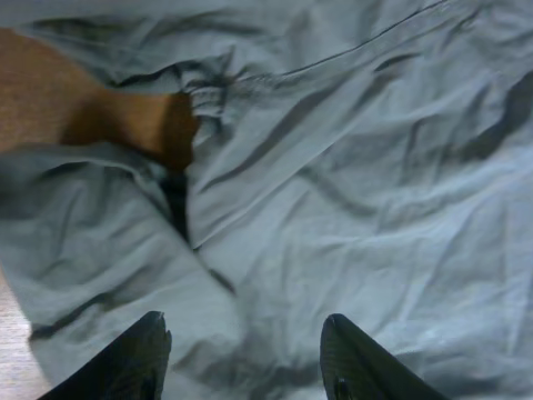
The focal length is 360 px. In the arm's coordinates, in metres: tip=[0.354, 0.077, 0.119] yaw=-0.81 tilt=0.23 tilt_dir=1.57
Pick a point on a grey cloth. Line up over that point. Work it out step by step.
Grey cloth: pixel (395, 170)
Where the gripper would land: (276, 212)
Error right in the picture ≈ 0.061 m
Error up in the picture ≈ 0.023 m
Picture right, in the arm's axes = (cos(yaw), sin(yaw)) = (cos(-0.81), sin(-0.81)) = (0.689, -0.724)
Picture up, in the arm's axes = (-sin(yaw), cos(yaw)) = (0.724, 0.689)
Move = error right * picture right + error up * picture up = 0.061 * (0.689, -0.724) + 0.023 * (0.724, 0.689) = (0.059, -0.028) m
Target = tip + move = (0.354, 0.077) + (0.059, -0.028) = (0.413, 0.049) m
Length of the move = sqrt(0.059^2 + (-0.028)^2) = 0.065 m
Lined up already (within 0.02 m)? 0.065 >= 0.02, so no
